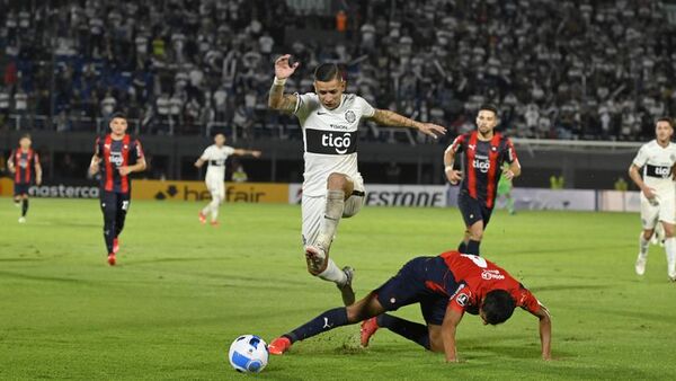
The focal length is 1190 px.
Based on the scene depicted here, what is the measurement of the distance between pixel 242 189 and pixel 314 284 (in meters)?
33.5

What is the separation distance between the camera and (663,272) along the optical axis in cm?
1955

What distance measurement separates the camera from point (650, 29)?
57.3m

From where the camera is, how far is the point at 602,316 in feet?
43.2

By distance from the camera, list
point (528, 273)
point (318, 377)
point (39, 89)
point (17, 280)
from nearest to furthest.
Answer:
point (318, 377)
point (17, 280)
point (528, 273)
point (39, 89)

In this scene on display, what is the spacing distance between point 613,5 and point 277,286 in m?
46.5

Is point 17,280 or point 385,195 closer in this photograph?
point 17,280

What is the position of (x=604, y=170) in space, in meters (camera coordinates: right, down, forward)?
(11.03, -0.82, 49.16)

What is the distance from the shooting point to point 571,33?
183 feet

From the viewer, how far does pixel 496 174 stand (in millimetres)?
16922

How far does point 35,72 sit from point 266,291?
3350cm

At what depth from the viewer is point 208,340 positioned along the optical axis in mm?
10500

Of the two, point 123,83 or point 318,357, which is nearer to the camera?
point 318,357

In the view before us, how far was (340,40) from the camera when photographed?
5378 cm

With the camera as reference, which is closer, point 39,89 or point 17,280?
point 17,280

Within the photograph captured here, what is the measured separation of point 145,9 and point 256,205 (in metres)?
11.1

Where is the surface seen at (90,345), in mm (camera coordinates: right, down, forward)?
(-2085, 1306, 10016)

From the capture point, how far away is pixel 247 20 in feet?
172

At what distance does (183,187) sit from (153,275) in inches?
1271

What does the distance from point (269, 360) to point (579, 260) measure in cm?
1336

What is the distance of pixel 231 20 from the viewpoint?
52.1 meters

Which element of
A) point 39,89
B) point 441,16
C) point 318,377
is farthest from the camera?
point 441,16

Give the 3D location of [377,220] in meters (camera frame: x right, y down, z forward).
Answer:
(1.20, 0.90, 35.72)
